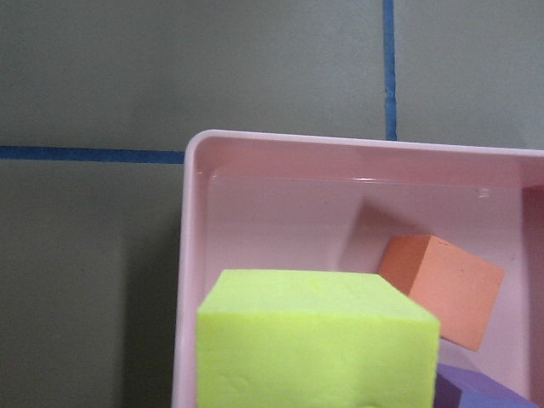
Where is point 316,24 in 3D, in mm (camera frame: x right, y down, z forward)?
(38, -155, 344)

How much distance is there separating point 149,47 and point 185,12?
0.043m

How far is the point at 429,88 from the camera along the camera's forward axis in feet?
1.165

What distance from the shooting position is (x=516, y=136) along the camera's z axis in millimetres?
363

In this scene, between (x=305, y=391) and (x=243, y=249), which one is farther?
(x=243, y=249)

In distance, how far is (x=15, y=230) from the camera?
299mm

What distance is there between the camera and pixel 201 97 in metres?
0.325

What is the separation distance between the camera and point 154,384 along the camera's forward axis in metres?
0.305

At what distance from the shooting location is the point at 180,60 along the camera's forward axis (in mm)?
325

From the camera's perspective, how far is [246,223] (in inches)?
12.67

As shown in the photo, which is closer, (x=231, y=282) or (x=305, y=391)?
(x=305, y=391)

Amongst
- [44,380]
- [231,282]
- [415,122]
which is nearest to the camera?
[231,282]

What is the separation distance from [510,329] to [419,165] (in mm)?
189

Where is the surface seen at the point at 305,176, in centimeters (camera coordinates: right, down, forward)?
(2.7, -2.3, 32.4)

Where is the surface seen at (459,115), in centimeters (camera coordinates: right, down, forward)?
(16.9, -7.9, 35.7)

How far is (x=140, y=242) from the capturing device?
0.311m

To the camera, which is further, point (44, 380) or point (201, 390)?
point (44, 380)

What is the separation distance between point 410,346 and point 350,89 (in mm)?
276

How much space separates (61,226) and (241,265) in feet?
0.464

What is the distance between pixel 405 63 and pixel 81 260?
1.041 ft

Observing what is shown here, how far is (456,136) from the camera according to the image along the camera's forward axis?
35.5cm

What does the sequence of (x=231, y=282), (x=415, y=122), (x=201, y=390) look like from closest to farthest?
1. (x=201, y=390)
2. (x=231, y=282)
3. (x=415, y=122)

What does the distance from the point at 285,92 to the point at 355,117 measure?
0.210ft
